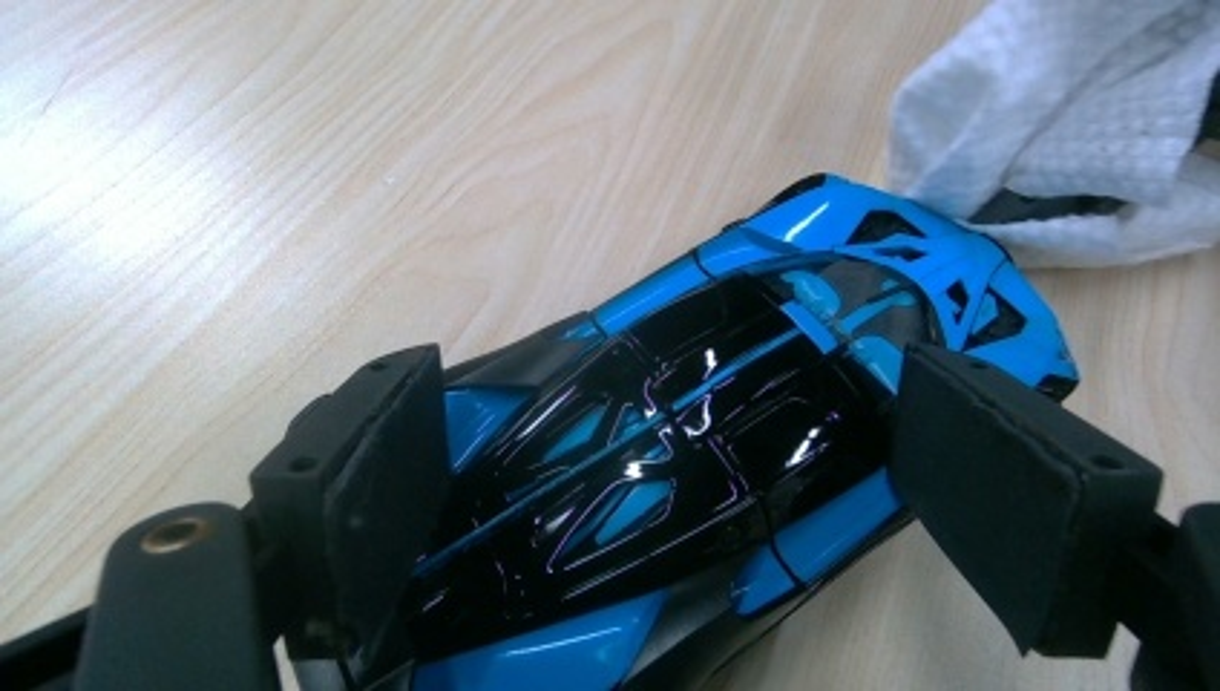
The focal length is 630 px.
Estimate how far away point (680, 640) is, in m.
0.08
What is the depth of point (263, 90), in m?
0.20
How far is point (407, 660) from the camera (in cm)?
7.7
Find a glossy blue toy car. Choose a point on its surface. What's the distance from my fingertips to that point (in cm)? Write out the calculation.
Where the fingertips would meet: at (663, 387), depth ≈ 11.4 cm
Glossy blue toy car: at (671, 496), depth ≈ 8.3 cm
Forward = object depth - fingertip depth = 8.3 - 11.4 = -3.1 cm
Right of the fingertips ≈ -0.1 cm
Down from the fingertips ≈ 1.3 cm
Straight-line distance = sqrt(forward^2 + right^2 + down^2) = sqrt((-3.1)^2 + (-0.1)^2 + 1.3^2) = 3.4 cm
